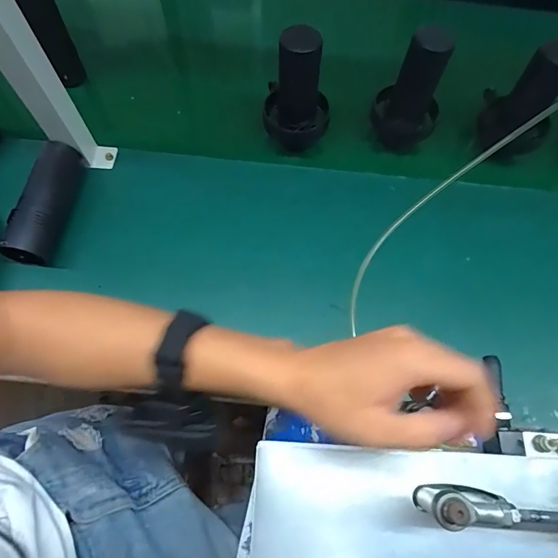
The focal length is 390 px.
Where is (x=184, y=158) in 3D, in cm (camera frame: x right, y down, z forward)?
(-14.3, -18.2, 59.1)

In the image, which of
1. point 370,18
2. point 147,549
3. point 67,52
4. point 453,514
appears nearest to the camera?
point 453,514

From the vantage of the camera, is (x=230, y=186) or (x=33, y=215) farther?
(x=230, y=186)

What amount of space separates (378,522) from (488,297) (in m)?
0.364

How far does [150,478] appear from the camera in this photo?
0.474 metres

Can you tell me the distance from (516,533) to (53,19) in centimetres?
85.3

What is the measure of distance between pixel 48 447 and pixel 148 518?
139 mm

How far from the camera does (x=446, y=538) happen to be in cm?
29.2

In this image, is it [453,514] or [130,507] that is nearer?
[453,514]

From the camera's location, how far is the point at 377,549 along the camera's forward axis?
0.955 ft

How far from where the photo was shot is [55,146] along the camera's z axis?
526 mm

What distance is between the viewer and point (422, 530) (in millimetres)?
295

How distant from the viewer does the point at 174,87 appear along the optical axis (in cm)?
70.7

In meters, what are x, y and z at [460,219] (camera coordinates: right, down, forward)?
(0.262, -0.086, 0.561)

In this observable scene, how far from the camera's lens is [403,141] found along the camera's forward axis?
59.9cm

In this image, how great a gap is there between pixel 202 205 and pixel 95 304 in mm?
325

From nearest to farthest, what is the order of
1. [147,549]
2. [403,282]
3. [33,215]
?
[147,549]
[33,215]
[403,282]

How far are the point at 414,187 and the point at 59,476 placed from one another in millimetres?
578

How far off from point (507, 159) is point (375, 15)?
81.0 centimetres

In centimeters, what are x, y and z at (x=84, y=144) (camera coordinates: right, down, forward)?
(-28.0, -19.3, 56.1)

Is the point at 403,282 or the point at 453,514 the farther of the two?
the point at 403,282

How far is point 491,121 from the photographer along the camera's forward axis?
559 mm

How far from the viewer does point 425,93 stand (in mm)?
538
